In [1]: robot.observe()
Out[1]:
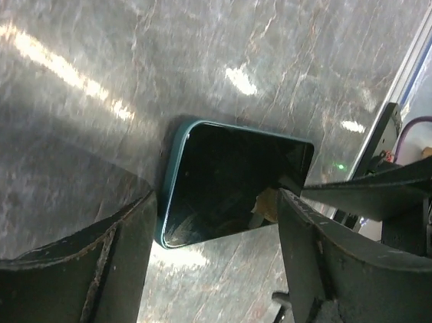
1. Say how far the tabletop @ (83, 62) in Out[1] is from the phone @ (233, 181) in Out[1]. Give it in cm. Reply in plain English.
The distance is about 10.4 centimeters.
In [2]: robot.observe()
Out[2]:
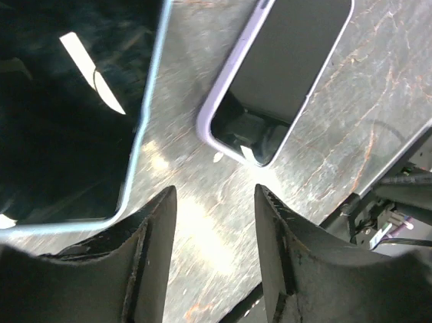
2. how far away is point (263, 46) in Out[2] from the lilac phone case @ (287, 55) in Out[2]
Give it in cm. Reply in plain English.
Somewhere around 2.3 centimeters.
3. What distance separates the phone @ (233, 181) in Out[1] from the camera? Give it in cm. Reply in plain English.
Looks like 18.1 centimeters.
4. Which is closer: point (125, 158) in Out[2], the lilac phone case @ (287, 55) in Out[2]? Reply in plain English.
That's point (125, 158) in Out[2].
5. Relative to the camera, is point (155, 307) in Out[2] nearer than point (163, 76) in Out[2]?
Yep
